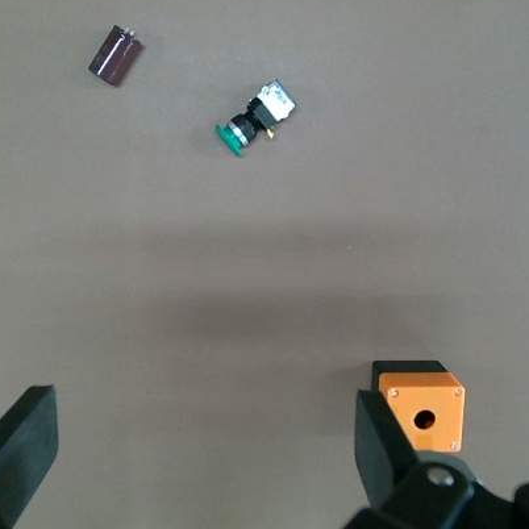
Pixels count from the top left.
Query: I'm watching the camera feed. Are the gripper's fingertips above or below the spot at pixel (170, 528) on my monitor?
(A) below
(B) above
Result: (B) above
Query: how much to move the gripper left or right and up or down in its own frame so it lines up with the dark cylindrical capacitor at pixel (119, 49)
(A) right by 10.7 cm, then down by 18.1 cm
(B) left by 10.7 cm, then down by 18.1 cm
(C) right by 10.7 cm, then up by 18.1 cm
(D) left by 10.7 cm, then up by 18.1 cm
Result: (D) left by 10.7 cm, then up by 18.1 cm
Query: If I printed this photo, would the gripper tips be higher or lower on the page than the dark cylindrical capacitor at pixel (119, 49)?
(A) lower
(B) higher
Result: (A) lower
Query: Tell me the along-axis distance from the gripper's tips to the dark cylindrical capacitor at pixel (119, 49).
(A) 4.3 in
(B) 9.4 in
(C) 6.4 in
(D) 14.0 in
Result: (D) 14.0 in
